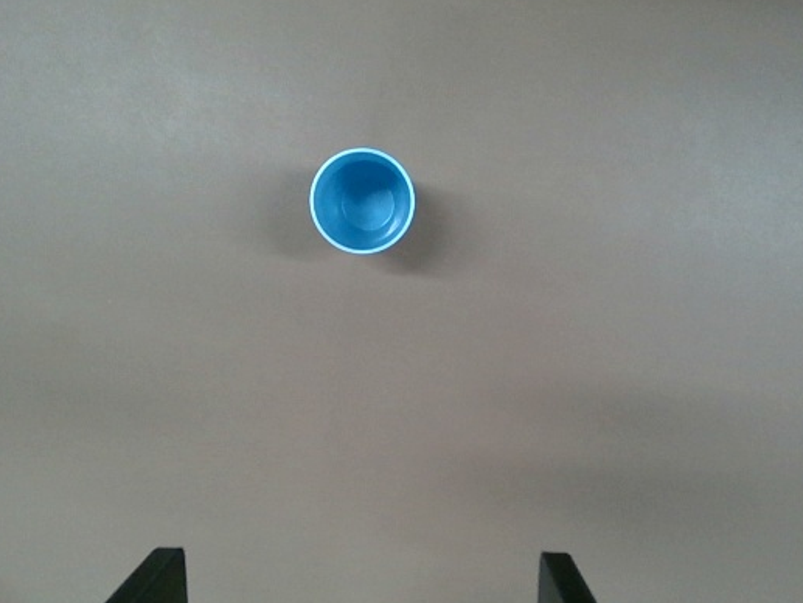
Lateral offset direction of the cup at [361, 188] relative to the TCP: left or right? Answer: Left, as far as I can tell.
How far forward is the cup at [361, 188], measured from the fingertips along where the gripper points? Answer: I'd say 40.4 cm.
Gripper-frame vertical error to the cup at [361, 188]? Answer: Move the gripper 15.7 cm up.
